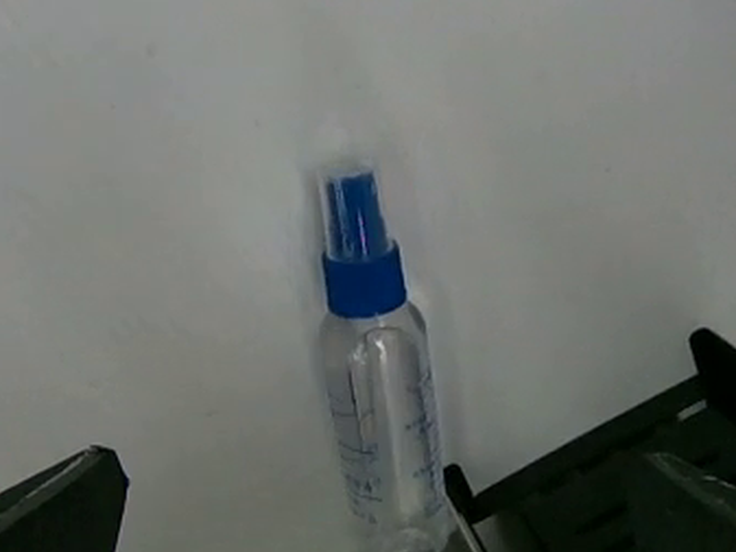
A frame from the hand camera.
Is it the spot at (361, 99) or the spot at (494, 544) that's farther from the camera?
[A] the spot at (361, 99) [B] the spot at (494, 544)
[B]
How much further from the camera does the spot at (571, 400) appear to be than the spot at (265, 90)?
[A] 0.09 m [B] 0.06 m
[B]
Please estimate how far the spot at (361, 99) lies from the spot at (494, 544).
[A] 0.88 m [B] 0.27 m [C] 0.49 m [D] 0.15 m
[D]
